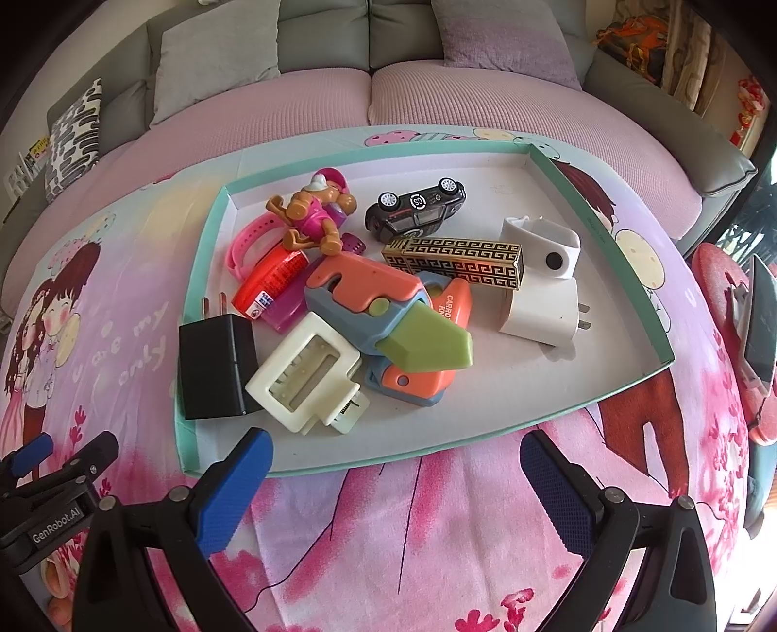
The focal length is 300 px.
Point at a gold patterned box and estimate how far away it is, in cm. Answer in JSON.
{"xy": [481, 262], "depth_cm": 13.9}
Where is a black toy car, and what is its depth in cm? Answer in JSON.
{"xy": [416, 214], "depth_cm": 17.5}
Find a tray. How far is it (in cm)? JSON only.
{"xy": [519, 382], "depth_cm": 15.3}
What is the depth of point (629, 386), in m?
0.135
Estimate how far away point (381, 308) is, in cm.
13.2
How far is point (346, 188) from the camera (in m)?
0.188
